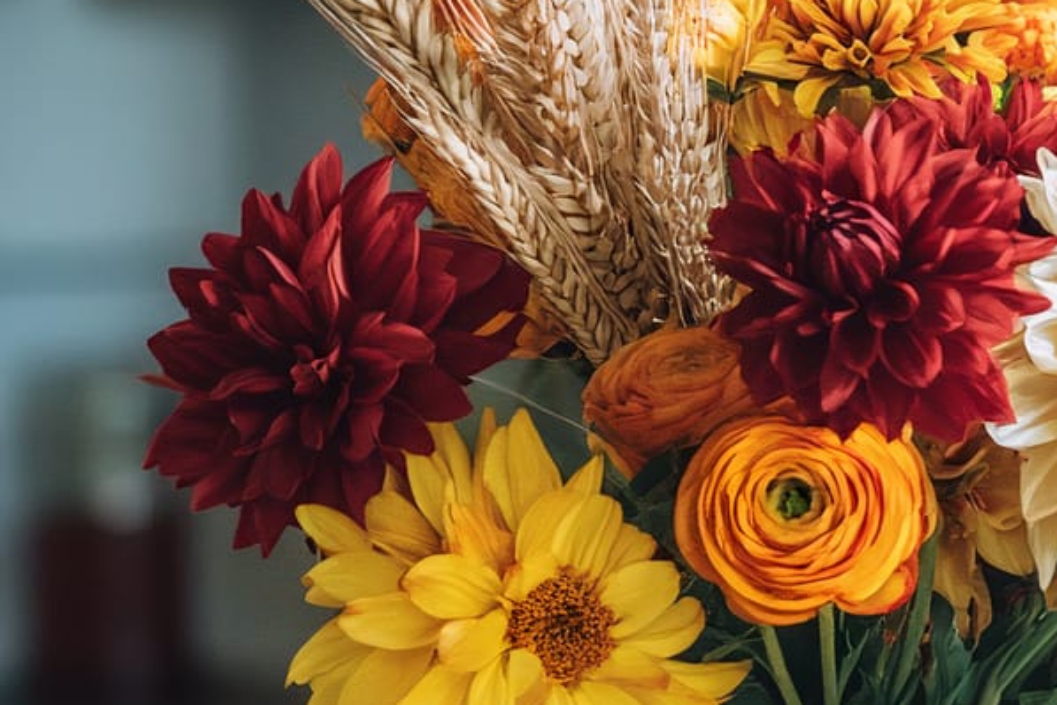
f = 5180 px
Depth to the yellow sunflower @ 498,626, please. 1.37 m.
Say the depth of the dark red dahlia @ 323,346. 1.38 m.
Range to the spot at 402,314? 1.38 m.
